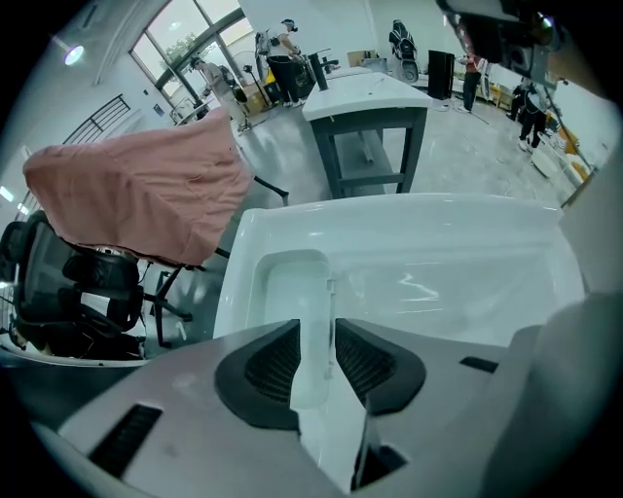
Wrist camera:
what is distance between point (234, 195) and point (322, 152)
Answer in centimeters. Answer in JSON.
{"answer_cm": 40.7}

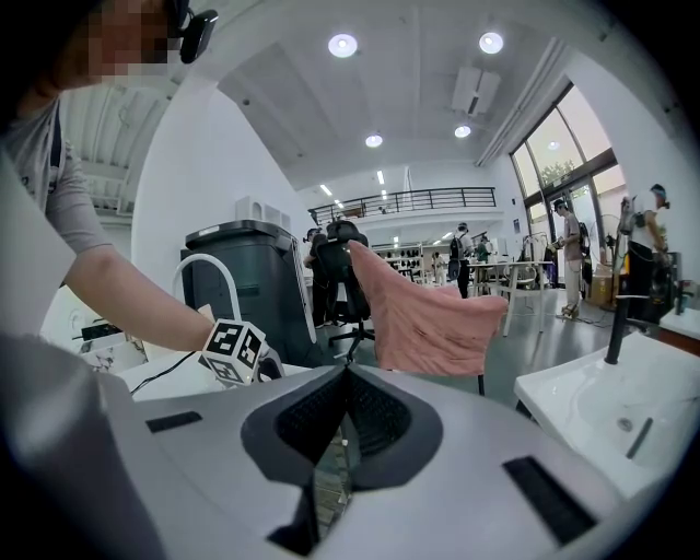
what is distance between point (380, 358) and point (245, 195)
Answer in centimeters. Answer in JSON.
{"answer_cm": 265.5}

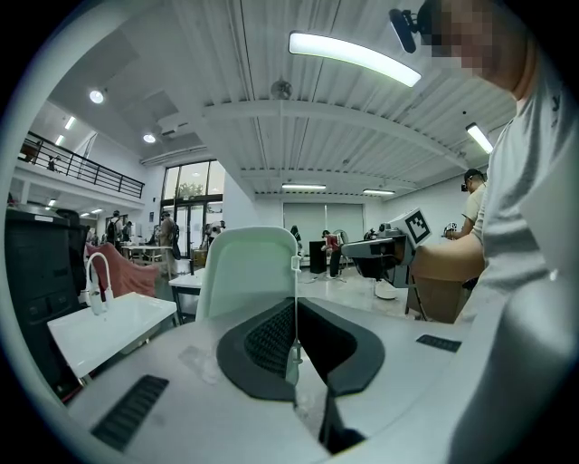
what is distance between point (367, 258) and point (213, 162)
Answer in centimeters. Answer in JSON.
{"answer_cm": 678.9}

